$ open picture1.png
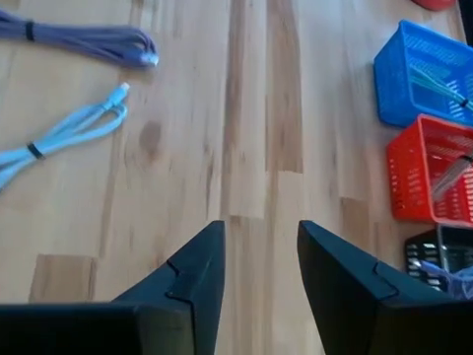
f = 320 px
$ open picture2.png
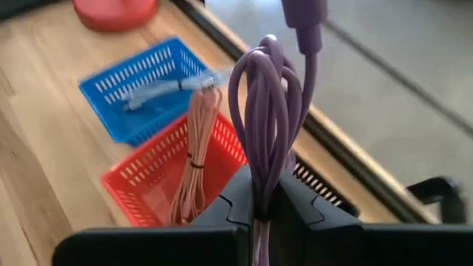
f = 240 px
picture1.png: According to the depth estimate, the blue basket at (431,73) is 43.7 cm from the camera.
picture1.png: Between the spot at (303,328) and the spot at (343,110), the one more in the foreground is the spot at (303,328).
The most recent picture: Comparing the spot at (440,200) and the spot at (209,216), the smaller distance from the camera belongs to the spot at (209,216).
